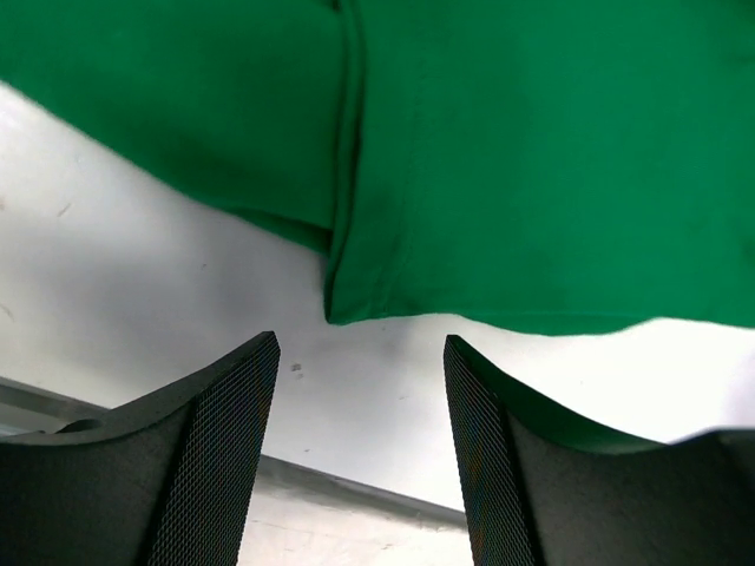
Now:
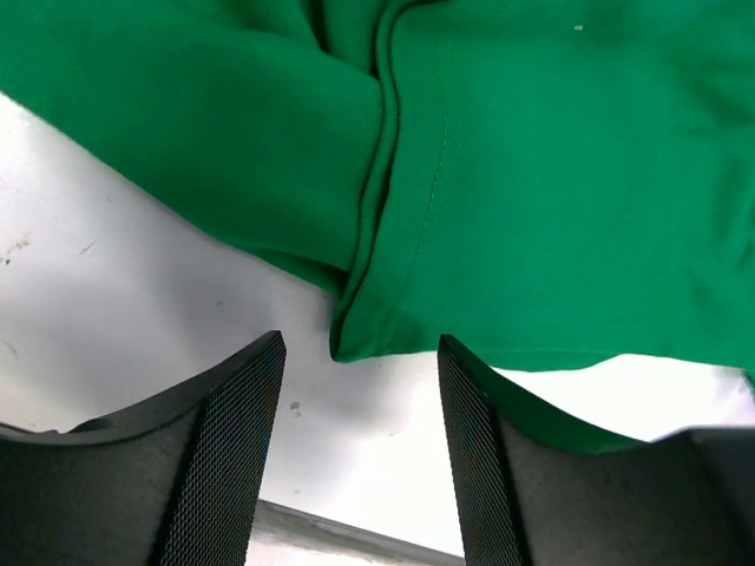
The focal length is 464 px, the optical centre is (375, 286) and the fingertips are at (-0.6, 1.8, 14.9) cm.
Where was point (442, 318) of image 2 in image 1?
[443, 280]
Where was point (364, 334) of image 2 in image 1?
[357, 296]
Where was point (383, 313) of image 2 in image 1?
[375, 274]
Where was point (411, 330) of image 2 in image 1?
[408, 292]
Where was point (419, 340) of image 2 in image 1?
[419, 302]
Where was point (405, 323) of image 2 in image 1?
[401, 285]
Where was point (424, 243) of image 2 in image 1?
[410, 198]
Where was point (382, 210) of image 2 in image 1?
[357, 163]
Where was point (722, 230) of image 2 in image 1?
out of view
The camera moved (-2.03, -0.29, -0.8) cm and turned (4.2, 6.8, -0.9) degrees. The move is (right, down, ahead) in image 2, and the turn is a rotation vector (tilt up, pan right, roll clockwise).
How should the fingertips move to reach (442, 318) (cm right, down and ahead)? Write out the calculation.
Same point in image 1: (443, 280)
Lens distortion: small
Corrected for the turn = (443, 280) rotated by (-4.2, -6.8, 0.9) degrees = (387, 315)
Parallax in x = 387 − 442 = -55 px
Pixels from centre = 387 − 375 = 12 px
Depth = (focal length × move right − pixels from centre × move ahead) ÷ parallax = (464 × (-2.03) − 12 × (-0.8)) ÷ (-55) = (-941.92 − (-9.6)) ÷ (-55) = -932.32 ÷ (-55) = 17.0 cm
Right of the camera = (x − centre x) × depth ÷ focal length = (442 − 375) × 17.0 ÷ 464 = 2.5 cm
Down from the camera = (y − centre y) × depth ÷ focal length = (318 − 286) × 17.0 ÷ 464 = 1.2 cm
From the fingertips = (right, down, depth) − fingertips = (2.5, 1.2, 17.0) − (-0.6, 1.8, 14.9) = (3.1, -0.6, 2.1) cm
Between the fingers? no
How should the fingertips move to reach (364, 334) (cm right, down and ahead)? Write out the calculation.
Same point in image 1: (357, 296)
Lens distortion: small
Corrected for the turn = (357, 296) rotated by (-4.2, -6.8, 0.9) degrees = (301, 330)
Parallax in x = 301 − 364 = -63 px
Pixels from centre = 301 − 375 = -74 px
Depth = (focal length × move right − pixels from centre × move ahead) ÷ parallax = (464 × (-2.03) − (-74) × (-0.8)) ÷ (-63) = (-941.92 − 59.2) ÷ (-63) = -1001.12 ÷ (-63) = 15.9 cm
Right of the camera = (x − centre x) × depth ÷ focal length = (364 − 375) × 15.9 ÷ 464 = -0.4 cm
Down from the camera = (y − centre y) × depth ÷ focal length = (334 − 286) × 15.9 ÷ 464 = 1.6 cm
From the fingertips = (right, down, depth) − fingertips = (-0.4, 1.6, 15.9) − (-0.6, 1.8, 14.9) = (0.2, -0.2, 1.0) cm
Between the fingers? maybe
